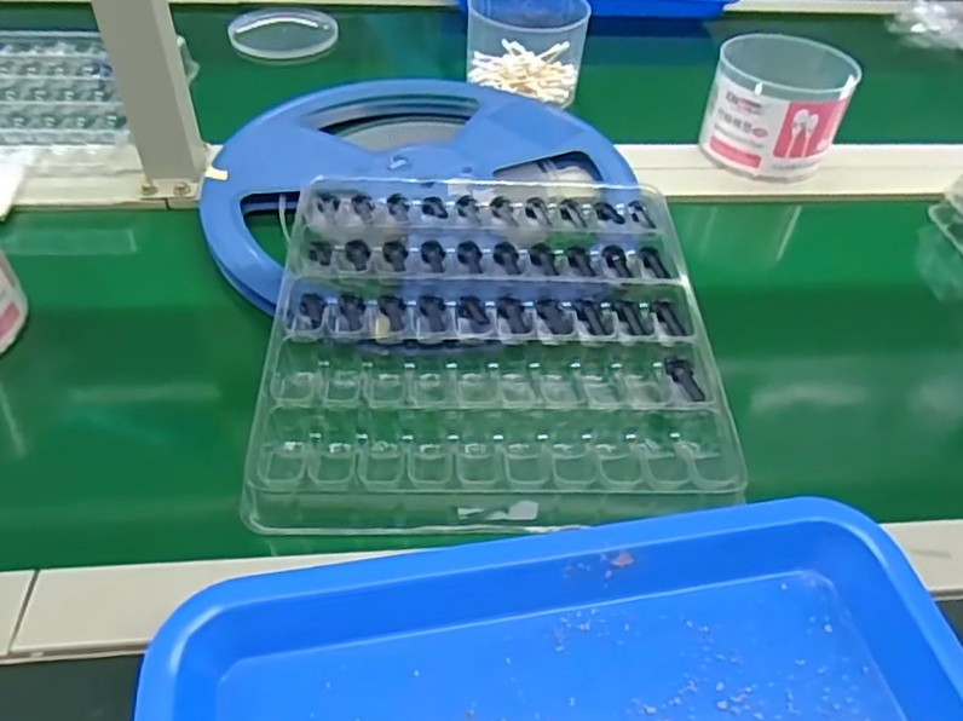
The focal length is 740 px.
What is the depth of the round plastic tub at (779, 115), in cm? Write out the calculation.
Opposite edges: (796, 37), (762, 179)
True size ≈ 12.2 cm
Size in the image = √((796 − 762)² + (179 − 37)²) = 146 px
Depth = focal length × true size / size in the image = 740 × 12.2 / 146 = 61.8 cm
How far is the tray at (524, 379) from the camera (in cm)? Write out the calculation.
Opposite edges: (245, 464), (746, 464)
True size ≈ 30.5 cm
Size in the image = 746 − 245 = 501 px
Depth = focal length × true size / size in the image = 740 × 30.5 / 501 = 45.0 cm
